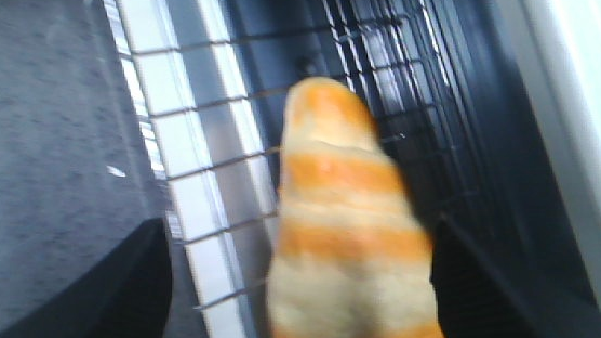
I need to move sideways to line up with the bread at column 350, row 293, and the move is 14 millimetres right.
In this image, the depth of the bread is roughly 173 millimetres.
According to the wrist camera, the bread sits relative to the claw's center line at 45 millimetres down.
